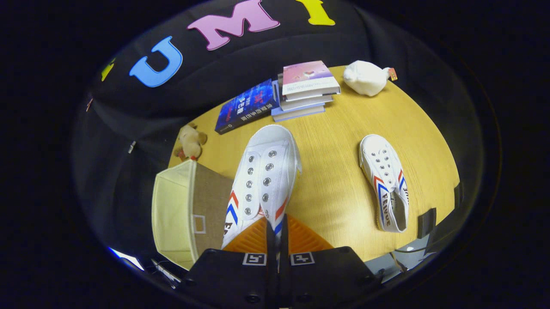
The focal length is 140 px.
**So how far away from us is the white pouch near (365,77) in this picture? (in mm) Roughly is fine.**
288 mm

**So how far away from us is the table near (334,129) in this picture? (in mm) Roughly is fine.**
357 mm

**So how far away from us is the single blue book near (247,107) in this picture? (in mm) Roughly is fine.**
439 mm

